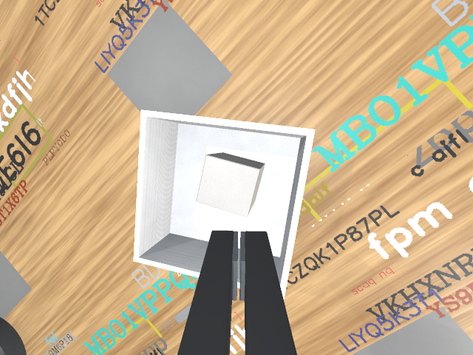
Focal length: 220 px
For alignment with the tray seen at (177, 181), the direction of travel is left.
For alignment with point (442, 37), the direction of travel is right.
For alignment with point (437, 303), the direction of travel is right.
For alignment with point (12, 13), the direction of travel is left.
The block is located 5 cm from the end effector's fingertips.
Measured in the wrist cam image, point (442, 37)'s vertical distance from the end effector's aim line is 9 cm up.
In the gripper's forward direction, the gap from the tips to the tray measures 9 cm.
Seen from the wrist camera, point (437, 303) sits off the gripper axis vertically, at 8 cm down.
